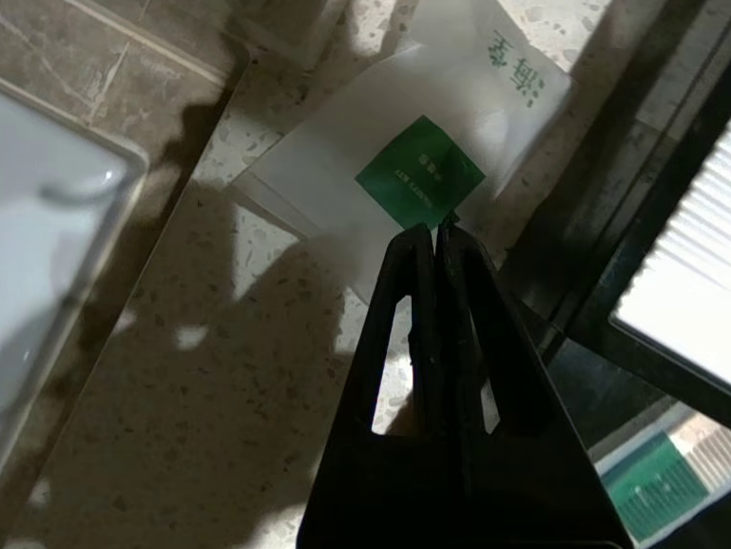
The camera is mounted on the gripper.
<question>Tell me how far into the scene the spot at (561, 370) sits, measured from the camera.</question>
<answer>0.19 metres</answer>
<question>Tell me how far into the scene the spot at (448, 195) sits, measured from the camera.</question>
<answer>0.18 metres</answer>
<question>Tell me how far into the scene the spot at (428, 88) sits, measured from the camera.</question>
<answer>0.17 metres</answer>
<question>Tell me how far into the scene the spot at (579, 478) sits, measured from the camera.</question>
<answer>0.07 metres</answer>
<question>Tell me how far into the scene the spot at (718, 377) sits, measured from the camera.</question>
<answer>0.14 metres</answer>
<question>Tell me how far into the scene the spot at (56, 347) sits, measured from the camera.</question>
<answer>0.46 metres</answer>
